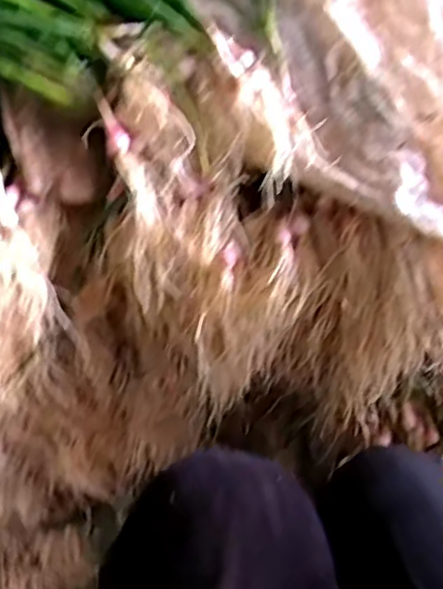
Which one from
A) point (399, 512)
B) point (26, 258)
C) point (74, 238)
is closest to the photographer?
point (399, 512)

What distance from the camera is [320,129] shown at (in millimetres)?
507

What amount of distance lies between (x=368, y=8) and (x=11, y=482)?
0.53 metres

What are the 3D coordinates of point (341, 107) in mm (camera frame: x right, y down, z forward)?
(92, -143, 503)

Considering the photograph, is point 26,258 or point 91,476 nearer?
point 26,258

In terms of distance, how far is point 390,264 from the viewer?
0.47 meters

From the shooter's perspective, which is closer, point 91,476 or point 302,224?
point 302,224

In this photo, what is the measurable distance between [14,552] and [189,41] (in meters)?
0.59

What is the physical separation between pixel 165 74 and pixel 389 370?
28.3 centimetres

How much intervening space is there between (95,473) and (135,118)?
321mm

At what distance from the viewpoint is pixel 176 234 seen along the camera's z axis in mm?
494

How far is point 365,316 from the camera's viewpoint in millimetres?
484

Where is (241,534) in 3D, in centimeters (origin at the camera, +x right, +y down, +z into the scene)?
(1.1, 12.9, 34.8)

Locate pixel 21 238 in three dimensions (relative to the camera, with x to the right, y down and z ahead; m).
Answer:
(-0.140, -0.039, 0.471)

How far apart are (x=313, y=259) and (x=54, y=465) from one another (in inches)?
12.24

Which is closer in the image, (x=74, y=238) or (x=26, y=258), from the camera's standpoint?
(x=26, y=258)

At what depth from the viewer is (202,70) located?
505 millimetres

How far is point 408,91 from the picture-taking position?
0.50m

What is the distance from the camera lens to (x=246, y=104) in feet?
1.60

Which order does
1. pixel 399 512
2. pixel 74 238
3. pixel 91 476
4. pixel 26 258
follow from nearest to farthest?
pixel 399 512
pixel 26 258
pixel 74 238
pixel 91 476

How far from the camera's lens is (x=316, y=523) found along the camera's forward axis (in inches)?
15.79

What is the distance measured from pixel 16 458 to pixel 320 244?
33.8 centimetres

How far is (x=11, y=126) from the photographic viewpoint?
503mm
